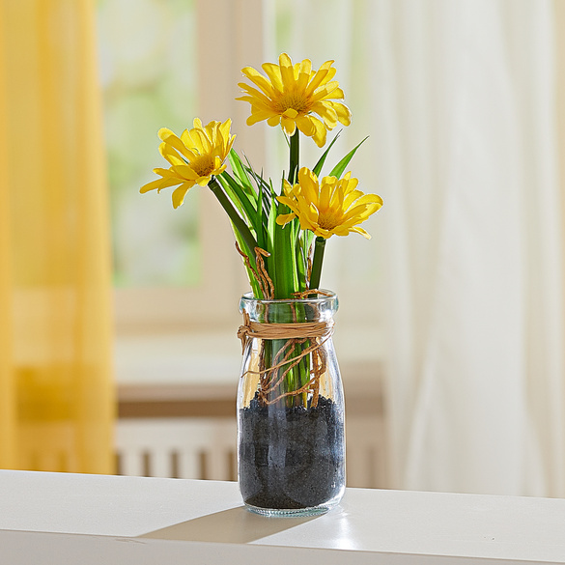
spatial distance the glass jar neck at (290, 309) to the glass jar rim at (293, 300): 0.5 centimetres
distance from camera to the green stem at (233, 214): 62.8 centimetres
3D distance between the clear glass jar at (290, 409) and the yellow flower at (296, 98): 15.7 centimetres
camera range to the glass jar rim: 62.2 centimetres
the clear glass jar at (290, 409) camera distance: 61.8 centimetres
